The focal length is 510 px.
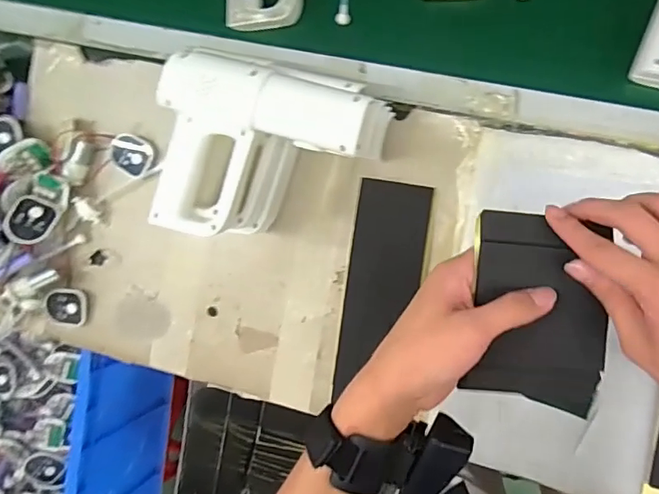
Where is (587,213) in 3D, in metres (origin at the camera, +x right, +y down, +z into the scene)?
(0.165, -0.021, 0.302)

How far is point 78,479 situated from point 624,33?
1052 mm

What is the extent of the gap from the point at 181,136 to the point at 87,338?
36.3 cm

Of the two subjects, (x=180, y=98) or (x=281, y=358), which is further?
(x=281, y=358)

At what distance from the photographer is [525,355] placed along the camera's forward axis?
0.592m

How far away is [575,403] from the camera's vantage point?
571mm

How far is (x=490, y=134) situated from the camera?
0.565 m

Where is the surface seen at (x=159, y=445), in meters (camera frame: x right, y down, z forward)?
(-0.296, 0.356, 1.010)

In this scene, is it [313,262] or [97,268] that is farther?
[97,268]

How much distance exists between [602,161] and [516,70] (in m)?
0.268

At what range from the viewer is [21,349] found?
963 millimetres

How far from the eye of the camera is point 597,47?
696 mm

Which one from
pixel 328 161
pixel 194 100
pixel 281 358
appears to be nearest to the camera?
pixel 194 100

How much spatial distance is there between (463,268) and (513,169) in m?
0.291

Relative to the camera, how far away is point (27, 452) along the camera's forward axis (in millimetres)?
952

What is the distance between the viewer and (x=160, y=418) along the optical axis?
0.986 metres

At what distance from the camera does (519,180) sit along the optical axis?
56.6 centimetres

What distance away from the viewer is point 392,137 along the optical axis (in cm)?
60.4

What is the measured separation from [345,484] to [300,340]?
0.369 m

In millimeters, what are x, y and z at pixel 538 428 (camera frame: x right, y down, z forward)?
(248, 215, 582)

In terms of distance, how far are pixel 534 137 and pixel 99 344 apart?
2.084ft

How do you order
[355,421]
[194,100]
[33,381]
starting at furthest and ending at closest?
[33,381], [194,100], [355,421]

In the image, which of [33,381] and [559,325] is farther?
[33,381]
